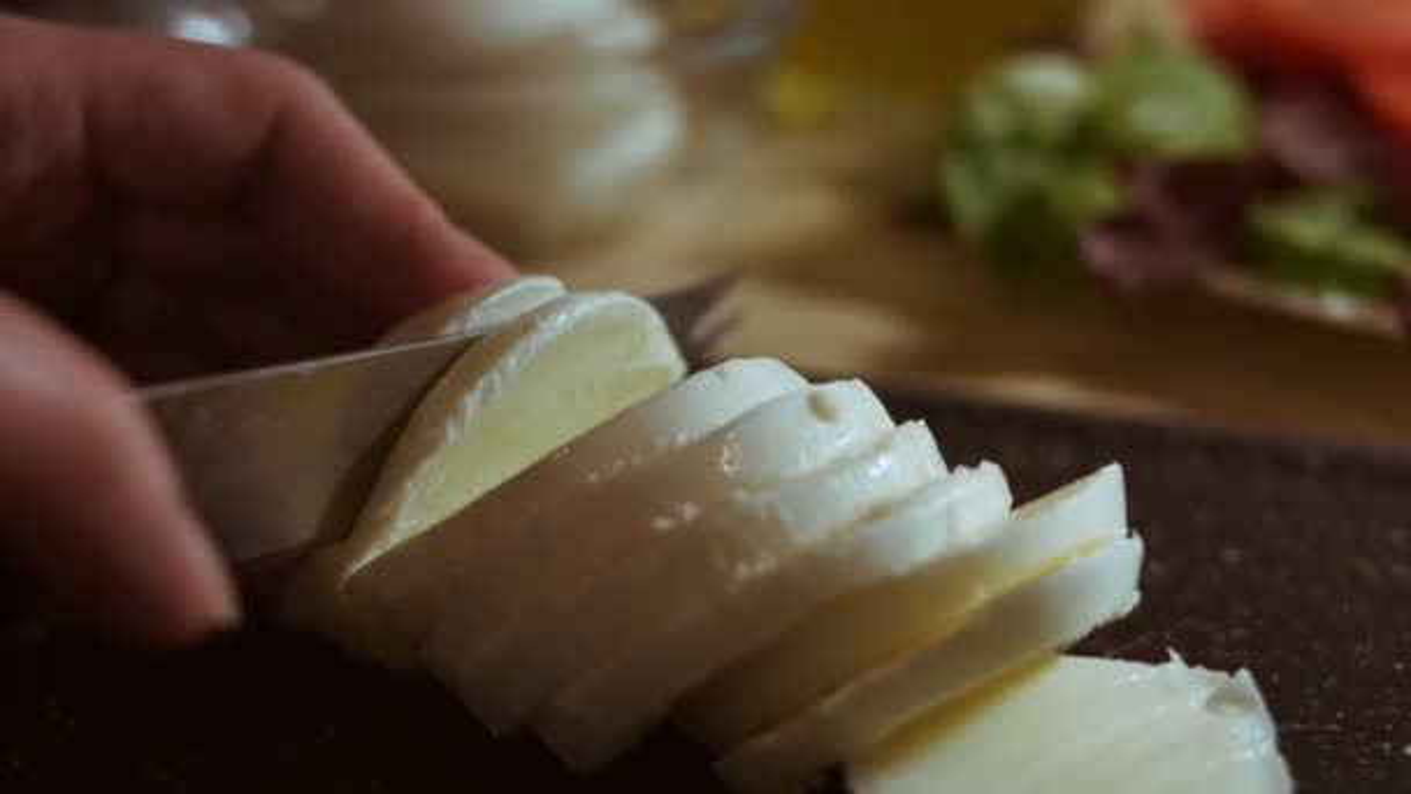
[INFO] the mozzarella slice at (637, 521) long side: 0.066 meters
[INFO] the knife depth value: 0.345 meters
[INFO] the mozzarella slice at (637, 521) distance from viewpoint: 0.327 meters
